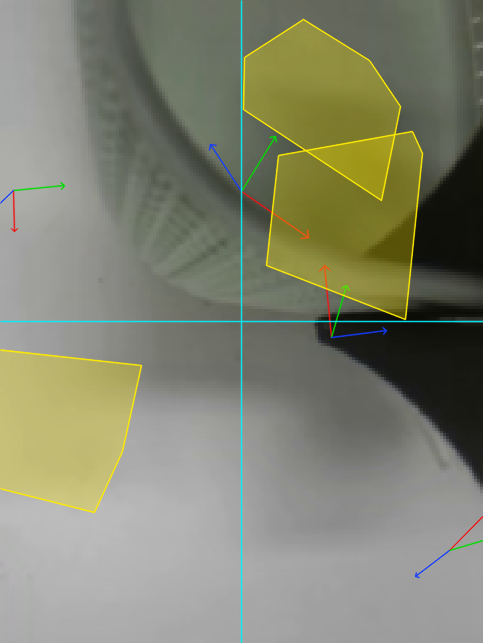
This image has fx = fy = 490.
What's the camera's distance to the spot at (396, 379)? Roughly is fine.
approximately 0.08m
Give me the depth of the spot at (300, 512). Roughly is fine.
approximately 0.16m
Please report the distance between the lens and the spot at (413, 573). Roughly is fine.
approximately 0.17m
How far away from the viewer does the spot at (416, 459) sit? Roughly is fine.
approximately 0.18m
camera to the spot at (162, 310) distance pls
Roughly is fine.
approximately 0.16m
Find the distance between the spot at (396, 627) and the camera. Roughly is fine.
approximately 0.17m
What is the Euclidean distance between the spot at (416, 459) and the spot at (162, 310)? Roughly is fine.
approximately 0.11m
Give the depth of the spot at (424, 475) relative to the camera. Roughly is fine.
approximately 0.18m
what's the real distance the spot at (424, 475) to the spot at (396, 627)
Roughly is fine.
approximately 0.05m
